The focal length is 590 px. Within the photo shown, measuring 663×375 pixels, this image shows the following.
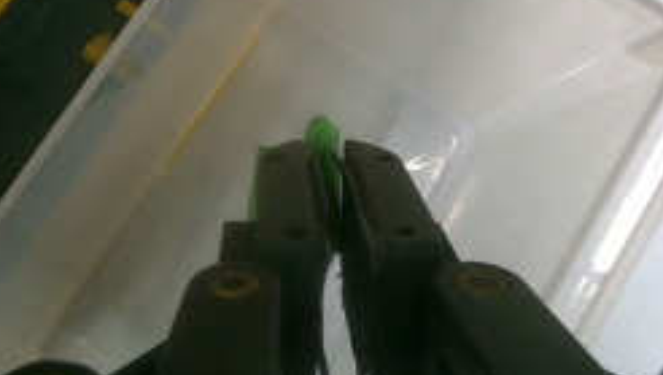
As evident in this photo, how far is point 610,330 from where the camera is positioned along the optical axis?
0.629 feet

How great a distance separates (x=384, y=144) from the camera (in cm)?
18.6

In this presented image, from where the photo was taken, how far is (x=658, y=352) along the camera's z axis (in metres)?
0.193

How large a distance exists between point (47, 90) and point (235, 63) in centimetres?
5.6

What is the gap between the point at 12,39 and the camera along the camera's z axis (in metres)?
0.155

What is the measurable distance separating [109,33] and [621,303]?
0.575 ft

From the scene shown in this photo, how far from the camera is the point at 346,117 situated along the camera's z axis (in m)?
0.185

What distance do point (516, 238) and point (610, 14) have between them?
81 millimetres

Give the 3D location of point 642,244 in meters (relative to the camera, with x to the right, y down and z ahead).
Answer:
(0.096, 0.017, 0.194)

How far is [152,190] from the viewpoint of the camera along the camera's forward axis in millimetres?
175

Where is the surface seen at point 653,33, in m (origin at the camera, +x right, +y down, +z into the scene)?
(0.105, -0.051, 0.200)

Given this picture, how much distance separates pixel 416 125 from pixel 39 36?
0.383 feet

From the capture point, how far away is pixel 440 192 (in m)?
0.187

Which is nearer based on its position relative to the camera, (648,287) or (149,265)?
(149,265)

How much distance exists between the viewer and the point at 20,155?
0.152m

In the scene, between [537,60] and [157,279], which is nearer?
[157,279]
